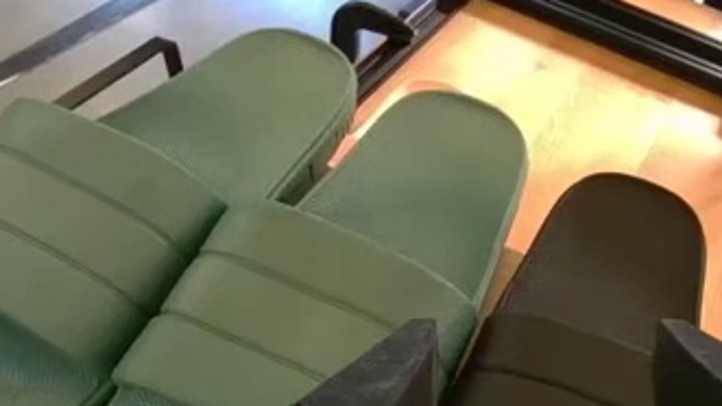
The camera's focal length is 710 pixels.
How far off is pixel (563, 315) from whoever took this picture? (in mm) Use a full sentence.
In camera coordinates, pixel (563, 315) has a depth of 242 millimetres.
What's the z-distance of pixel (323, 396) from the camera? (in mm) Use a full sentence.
Pixel (323, 396) lies at roughly 77 millimetres from the camera.
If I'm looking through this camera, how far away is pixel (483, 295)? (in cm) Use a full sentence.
The range from the camera to pixel (483, 295) is 24.8 centimetres.
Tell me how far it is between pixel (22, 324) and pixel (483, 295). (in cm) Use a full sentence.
The segment joining pixel (22, 324) and pixel (483, 295) has a length of 14.0 centimetres.
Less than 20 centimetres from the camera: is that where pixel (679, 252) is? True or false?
false
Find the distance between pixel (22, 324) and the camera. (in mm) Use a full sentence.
Pixel (22, 324) appears at a camera distance of 210 millimetres.
